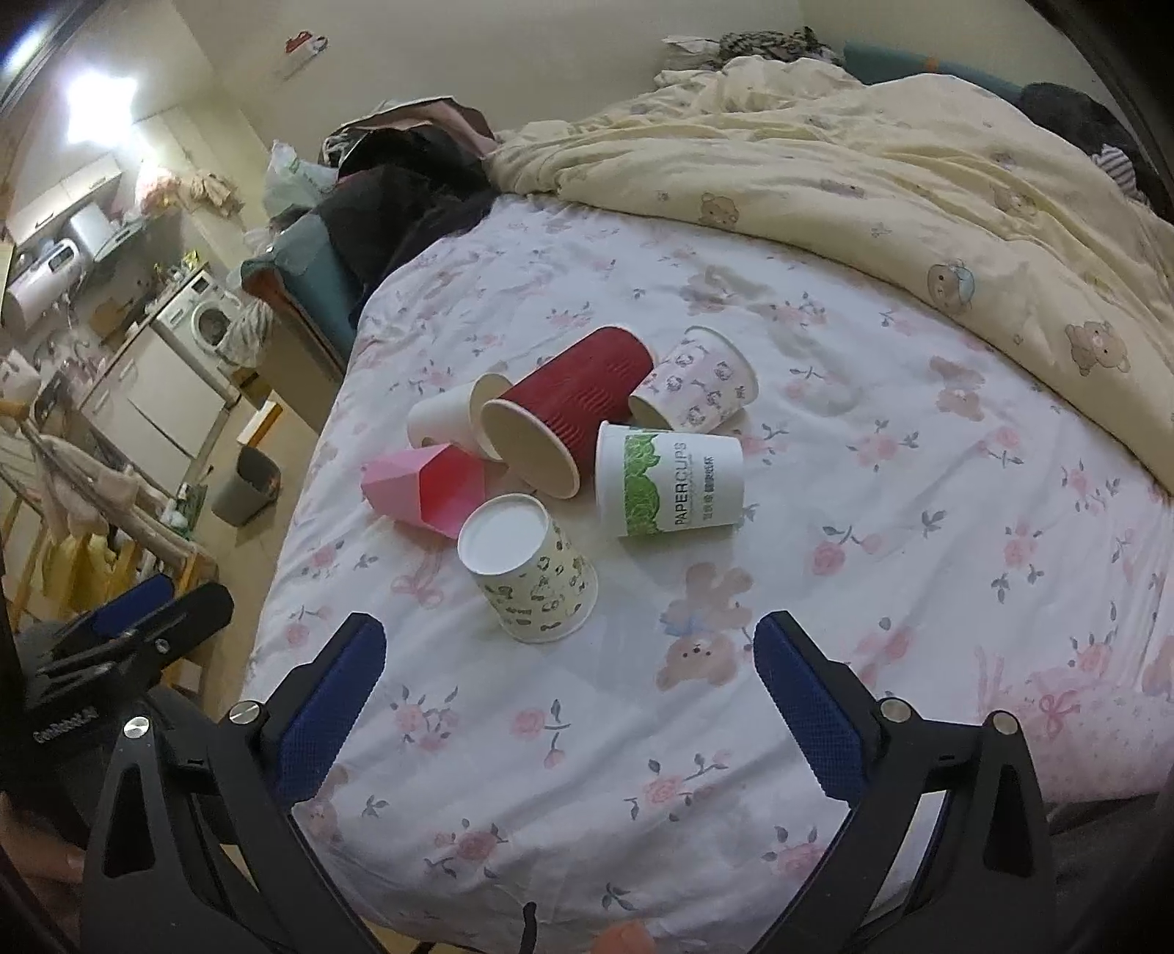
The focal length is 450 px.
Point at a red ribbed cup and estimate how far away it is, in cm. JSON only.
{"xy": [569, 412], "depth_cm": 28.3}
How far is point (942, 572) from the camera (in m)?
0.189
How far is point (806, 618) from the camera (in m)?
0.217
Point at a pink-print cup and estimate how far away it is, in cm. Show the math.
Pixel: (701, 386)
Endpoints: (659, 362), (725, 420)
Size in pixels = sqrt((725 - 659)**2 + (420 - 362)**2) = 88 px
True size ~ 5.9 cm
Distance from the camera = focal length * true size / size in pixels = 450 * 5.9 / 88 = 30.2 cm
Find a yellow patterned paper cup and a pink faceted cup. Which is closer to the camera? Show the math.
Yellow patterned paper cup: at (533, 577), depth ~ 23.1 cm
Pink faceted cup: at (426, 489), depth ~ 30.0 cm
Compare the depths: 23.1 < 30.0
Answer: yellow patterned paper cup
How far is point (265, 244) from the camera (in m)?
0.753
